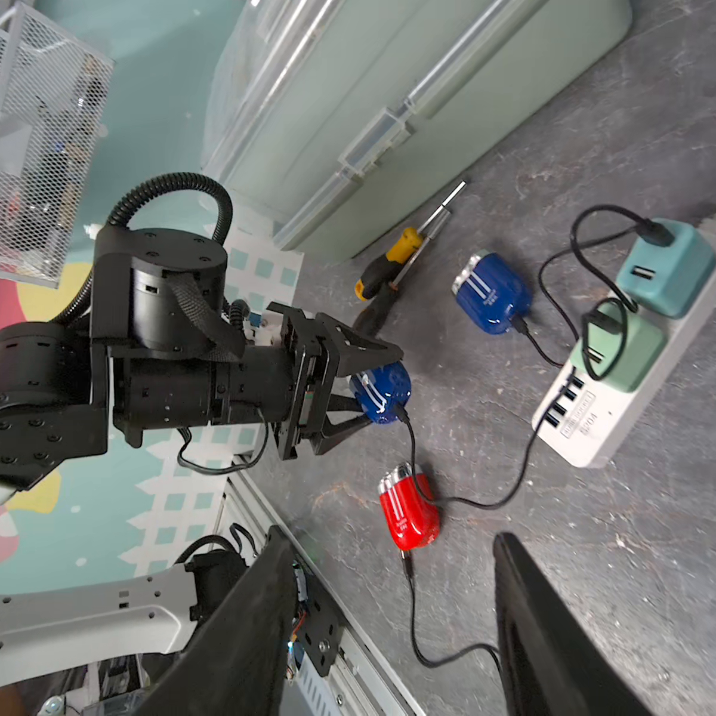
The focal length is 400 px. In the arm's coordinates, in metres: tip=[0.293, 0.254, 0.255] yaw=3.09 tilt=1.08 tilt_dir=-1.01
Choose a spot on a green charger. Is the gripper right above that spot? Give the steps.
Green charger: at (646, 339)
Going straight down, the gripper lands at: (675, 532)
Error right in the picture ≈ 0.021 m (as if seen from straight overhead; perspective puts the point's pixel left of the landing spot)
Error up in the picture ≈ 0.097 m
Picture right, in the arm's axes = (cos(yaw), sin(yaw)) = (cos(3.09), sin(3.09)) = (-0.999, 0.052)
Picture up, in the arm's axes = (-sin(yaw), cos(yaw)) = (-0.052, -0.999)
Move = error right × picture right + error up × picture up = 0.021 × (-0.999, 0.052) + 0.097 × (-0.052, -0.999) = (-0.026, -0.096) m
Target = tip + move = (0.293, 0.254) + (-0.026, -0.096) = (0.267, 0.158) m
Distance to move = √((-0.026)² + (-0.096)²) = 0.099 m
Lined up (within 0.02 m)? 0.099 ≥ 0.02, so no
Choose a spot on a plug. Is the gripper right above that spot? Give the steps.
Plug: at (666, 272)
Going straight down, the gripper lands at: (675, 532)
Error right in the picture ≈ 0.040 m (as if seen from straight overhead; perspective puts the point's pixel left of the landing spot)
Error up in the picture ≈ 0.123 m
Picture right, in the arm's axes = (cos(yaw), sin(yaw)) = (cos(3.09), sin(3.09)) = (-0.999, 0.052)
Picture up, in the arm's axes = (-sin(yaw), cos(yaw)) = (-0.052, -0.999)
Move = error right × picture right + error up × picture up = 0.040 × (-0.999, 0.052) + 0.123 × (-0.052, -0.999) = (-0.046, -0.121) m
Target = tip + move = (0.293, 0.254) + (-0.046, -0.121) = (0.247, 0.133) m
Distance to move = √((-0.046)² + (-0.121)²) = 0.129 m
Lined up (within 0.02 m)? 0.129 ≥ 0.02, so no
